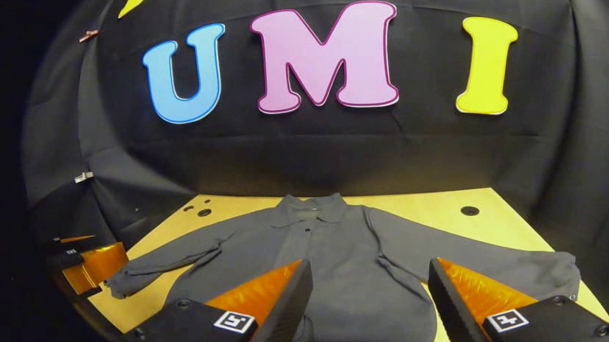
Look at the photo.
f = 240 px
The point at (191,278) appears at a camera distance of 44.6 cm.
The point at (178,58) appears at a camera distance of 55.7 cm.
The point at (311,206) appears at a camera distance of 72.4 cm.
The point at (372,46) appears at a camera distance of 47.1 cm.
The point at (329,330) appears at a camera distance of 27.6 cm.
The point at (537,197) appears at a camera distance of 51.0 cm.
